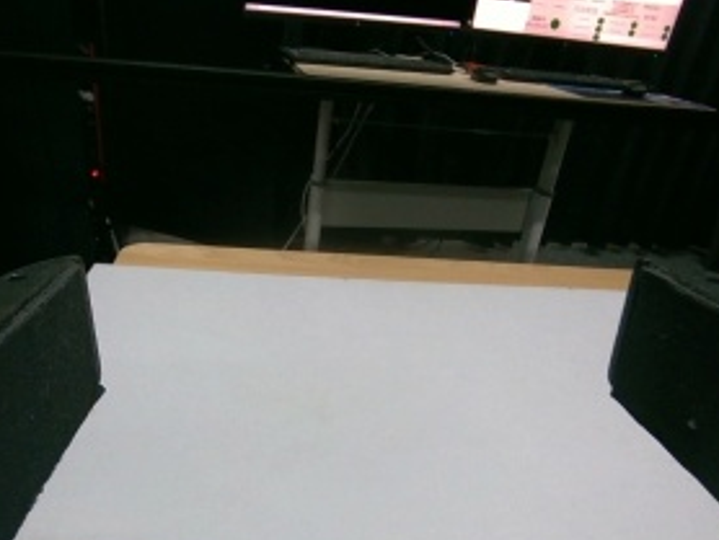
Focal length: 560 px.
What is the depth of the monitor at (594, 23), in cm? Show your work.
Real size: about 57.7 cm
Edge pixels: (472, 23), (676, 23)
Size in pixels = 676 - 472 = 204 px
Distance from the camera = focal length * real size / size in pixels = 560 * 57.7 / 204 = 158.4 cm
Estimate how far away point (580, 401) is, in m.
0.351
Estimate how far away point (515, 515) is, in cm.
26.3
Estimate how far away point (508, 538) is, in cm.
25.1
